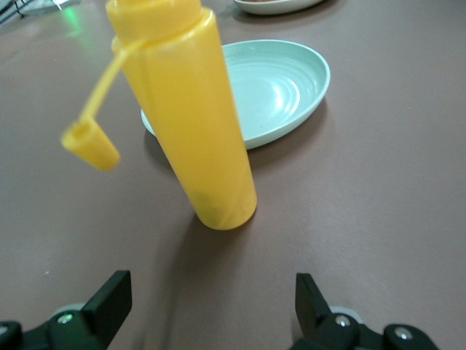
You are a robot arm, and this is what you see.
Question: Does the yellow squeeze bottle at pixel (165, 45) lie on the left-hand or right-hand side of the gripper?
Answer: left

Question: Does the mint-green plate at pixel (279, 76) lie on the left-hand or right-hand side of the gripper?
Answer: right

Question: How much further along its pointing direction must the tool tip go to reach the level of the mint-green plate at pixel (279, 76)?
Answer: 6.9 in

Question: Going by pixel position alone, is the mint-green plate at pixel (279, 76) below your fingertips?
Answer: no

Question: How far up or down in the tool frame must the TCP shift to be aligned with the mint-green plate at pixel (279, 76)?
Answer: up by 6.0 in

